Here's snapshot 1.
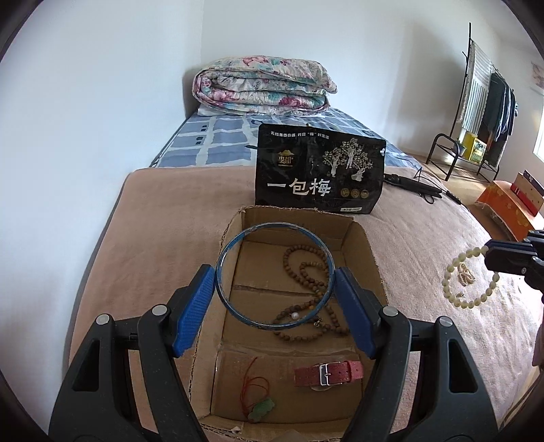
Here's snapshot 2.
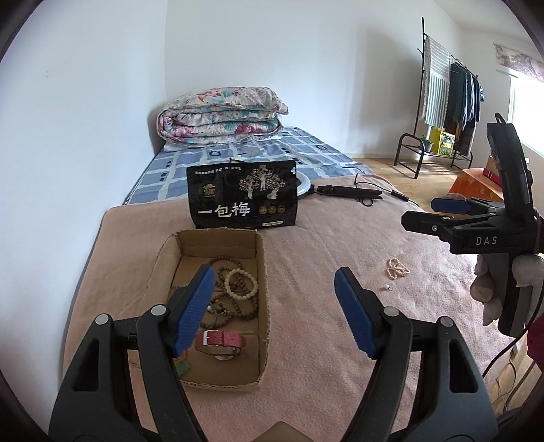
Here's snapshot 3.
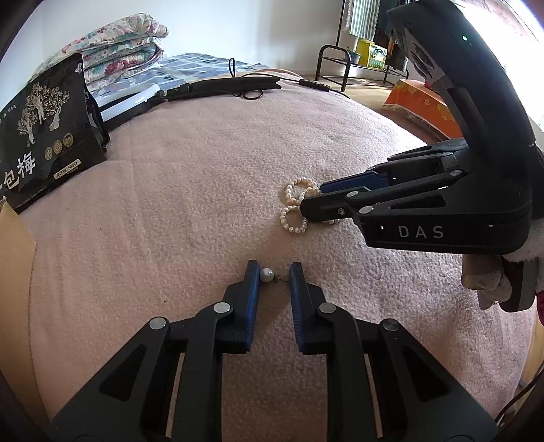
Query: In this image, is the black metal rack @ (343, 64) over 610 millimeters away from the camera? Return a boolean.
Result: True
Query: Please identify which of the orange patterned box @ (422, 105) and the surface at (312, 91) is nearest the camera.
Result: The surface at (312, 91).
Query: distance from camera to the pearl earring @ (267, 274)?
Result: Approx. 119 millimeters.
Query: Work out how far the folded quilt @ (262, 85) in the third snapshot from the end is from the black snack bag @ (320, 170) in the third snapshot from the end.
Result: Approx. 797 millimeters.
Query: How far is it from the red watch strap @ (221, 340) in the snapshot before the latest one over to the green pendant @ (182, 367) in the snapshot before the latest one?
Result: Approx. 87 millimeters.
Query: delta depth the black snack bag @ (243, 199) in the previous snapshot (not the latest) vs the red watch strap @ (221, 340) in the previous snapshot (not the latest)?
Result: Approx. 245 millimeters.
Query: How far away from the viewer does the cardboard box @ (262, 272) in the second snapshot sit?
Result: Approx. 307 millimeters.
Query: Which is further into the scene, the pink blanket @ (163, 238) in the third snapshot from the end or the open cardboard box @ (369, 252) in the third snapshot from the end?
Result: The pink blanket.
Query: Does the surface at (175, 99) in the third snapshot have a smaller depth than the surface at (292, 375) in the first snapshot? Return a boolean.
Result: False
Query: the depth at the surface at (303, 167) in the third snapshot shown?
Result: Approx. 193 millimeters.
